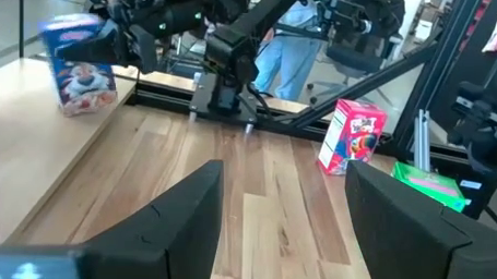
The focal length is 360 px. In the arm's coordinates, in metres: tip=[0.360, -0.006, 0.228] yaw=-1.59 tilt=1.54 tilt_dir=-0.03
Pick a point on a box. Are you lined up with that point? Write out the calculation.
Box: at (81, 70)
Going straight down, the gripper lands: below the image
Gap right in the image ~ -0.228 m
Gap up in the image ~ 0.365 m
Image right, in the arm's axes = (cos(yaw), sin(yaw)) = (cos(-1.59), sin(-1.59)) = (-0.019, -1.000)
Image up, in the arm's axes = (-sin(yaw), cos(yaw)) = (1.000, -0.019)
Move = gap right * image right + gap up * image up = -0.228 * (-0.019, -1.000) + 0.365 * (1.000, -0.019) = (0.369, 0.221) m
New position = tip + move = (0.360, -0.006) + (0.369, 0.221) = (0.729, 0.215) m
Distance to move = sqrt(0.369**2 + 0.221**2) = 0.430 m
Lined up (within 0.02 m)? 0.430 >= 0.02, so no
